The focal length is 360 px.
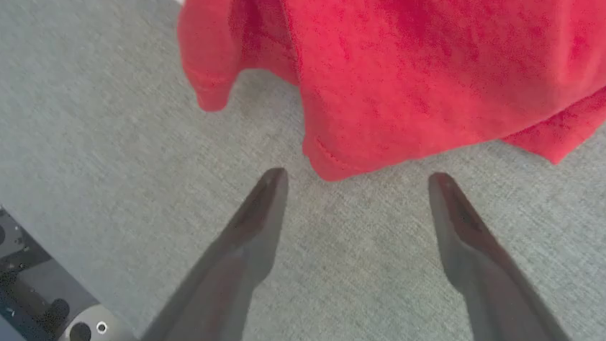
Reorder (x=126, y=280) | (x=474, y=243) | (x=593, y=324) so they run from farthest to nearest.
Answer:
(x=126, y=280)
(x=593, y=324)
(x=474, y=243)

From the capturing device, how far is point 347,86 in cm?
10.0

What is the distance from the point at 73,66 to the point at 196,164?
76mm

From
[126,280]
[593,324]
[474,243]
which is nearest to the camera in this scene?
[474,243]

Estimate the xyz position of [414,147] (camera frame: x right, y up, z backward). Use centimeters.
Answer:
(3.6, 0.7, -10.9)

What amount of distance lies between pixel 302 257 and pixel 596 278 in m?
0.112

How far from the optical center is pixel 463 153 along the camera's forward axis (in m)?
0.132

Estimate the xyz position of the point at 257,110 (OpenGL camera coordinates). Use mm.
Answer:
(-18, 25, -150)

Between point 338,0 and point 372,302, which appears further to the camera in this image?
point 372,302

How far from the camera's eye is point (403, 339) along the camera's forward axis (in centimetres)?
13.9

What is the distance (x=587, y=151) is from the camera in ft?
0.401

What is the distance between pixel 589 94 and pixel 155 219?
0.168 metres

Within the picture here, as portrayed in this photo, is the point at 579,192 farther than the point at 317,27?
Yes

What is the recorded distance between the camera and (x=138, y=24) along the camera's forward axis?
0.528 feet

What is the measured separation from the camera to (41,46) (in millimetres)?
174

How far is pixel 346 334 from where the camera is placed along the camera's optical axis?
5.69 inches

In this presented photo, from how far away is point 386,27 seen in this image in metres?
0.094

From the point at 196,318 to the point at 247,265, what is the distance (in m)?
0.016

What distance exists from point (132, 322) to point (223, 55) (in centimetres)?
13.0

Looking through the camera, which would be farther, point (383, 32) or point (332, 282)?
point (332, 282)

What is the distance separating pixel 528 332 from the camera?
0.059 meters

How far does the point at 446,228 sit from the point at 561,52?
5.6 cm

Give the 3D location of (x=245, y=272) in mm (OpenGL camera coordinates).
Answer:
(-12, -22, -80)
